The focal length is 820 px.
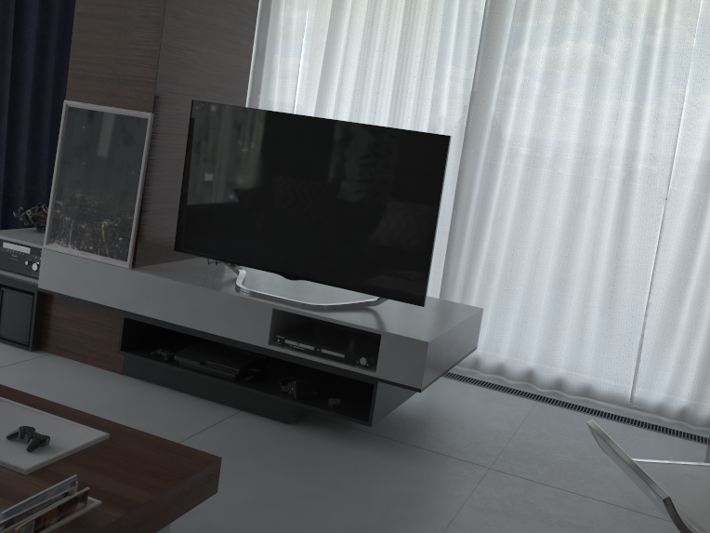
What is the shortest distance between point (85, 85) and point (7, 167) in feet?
5.48

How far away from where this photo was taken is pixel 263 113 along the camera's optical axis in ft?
11.7

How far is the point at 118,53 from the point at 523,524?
259 centimetres

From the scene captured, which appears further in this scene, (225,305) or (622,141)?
(622,141)

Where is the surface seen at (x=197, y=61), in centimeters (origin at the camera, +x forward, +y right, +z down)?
(383, -75, -97)

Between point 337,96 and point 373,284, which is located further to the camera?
point 337,96

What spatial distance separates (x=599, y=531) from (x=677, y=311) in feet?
5.42

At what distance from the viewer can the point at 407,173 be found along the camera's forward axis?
3335mm

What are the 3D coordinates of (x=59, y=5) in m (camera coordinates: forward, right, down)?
(5.13, -1.88, -1.66)

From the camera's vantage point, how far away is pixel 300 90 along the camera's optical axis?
4.96 meters

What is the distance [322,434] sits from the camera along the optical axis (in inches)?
136

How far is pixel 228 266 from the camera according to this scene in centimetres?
385

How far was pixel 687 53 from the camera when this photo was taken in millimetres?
4085

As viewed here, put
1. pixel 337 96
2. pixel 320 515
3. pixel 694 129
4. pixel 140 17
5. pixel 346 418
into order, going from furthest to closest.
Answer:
pixel 337 96, pixel 694 129, pixel 140 17, pixel 346 418, pixel 320 515

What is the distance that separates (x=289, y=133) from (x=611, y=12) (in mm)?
1886

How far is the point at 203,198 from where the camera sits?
372 centimetres

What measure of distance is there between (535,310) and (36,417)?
291 cm

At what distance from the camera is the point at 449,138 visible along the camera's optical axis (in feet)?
10.7

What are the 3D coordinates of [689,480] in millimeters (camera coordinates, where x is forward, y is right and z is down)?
(1768, 705, 449)

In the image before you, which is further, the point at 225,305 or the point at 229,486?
the point at 225,305

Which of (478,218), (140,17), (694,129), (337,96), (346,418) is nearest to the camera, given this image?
(346,418)

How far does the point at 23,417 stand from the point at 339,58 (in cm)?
318

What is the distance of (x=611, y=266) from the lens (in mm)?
4327
